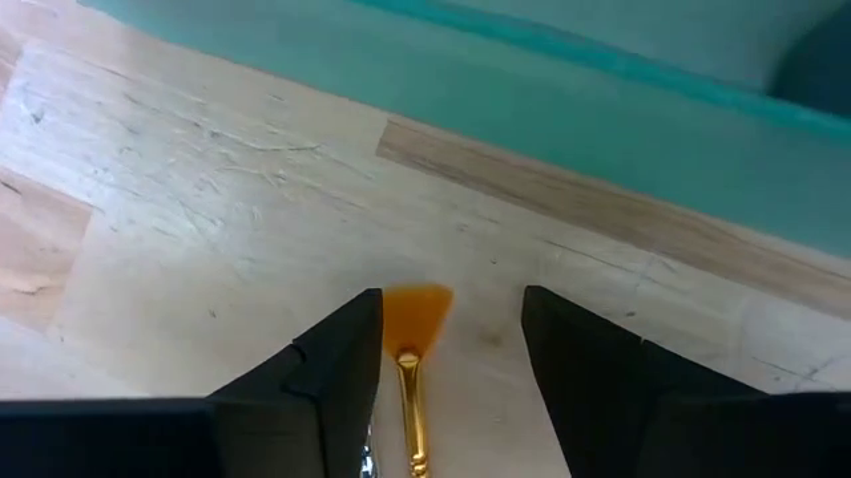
Relative to the gripper, the paintbrush is on the left.
